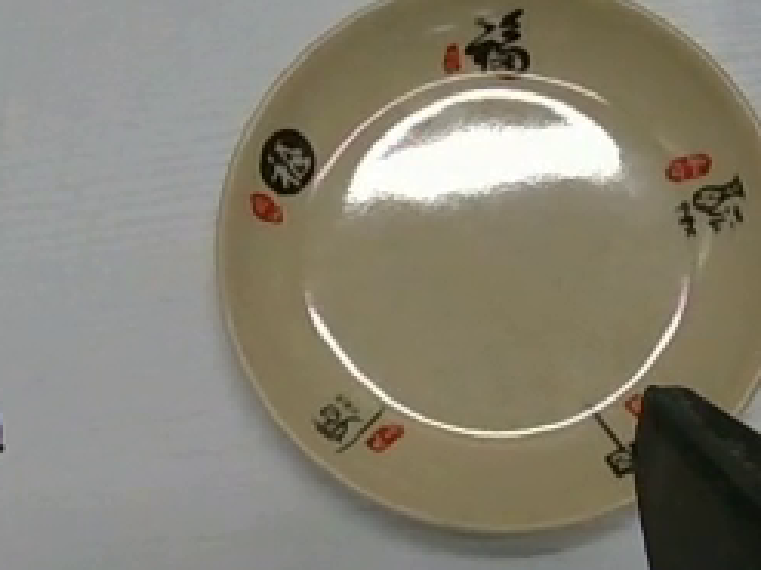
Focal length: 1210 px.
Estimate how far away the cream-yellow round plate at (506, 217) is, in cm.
32.4
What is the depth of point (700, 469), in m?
0.12
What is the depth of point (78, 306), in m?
0.35
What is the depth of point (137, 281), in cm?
34.6
